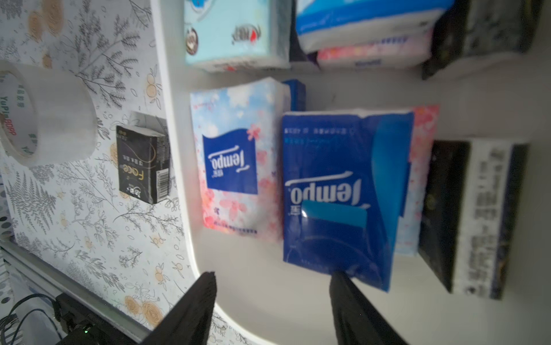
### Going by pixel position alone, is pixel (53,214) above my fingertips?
Yes

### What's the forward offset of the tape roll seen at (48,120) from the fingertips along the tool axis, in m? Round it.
0.12 m

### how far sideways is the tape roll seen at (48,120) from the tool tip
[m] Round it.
Left 0.22 m

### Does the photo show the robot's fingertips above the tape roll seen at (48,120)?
No

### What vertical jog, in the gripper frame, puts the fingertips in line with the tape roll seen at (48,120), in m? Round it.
Up 0.05 m

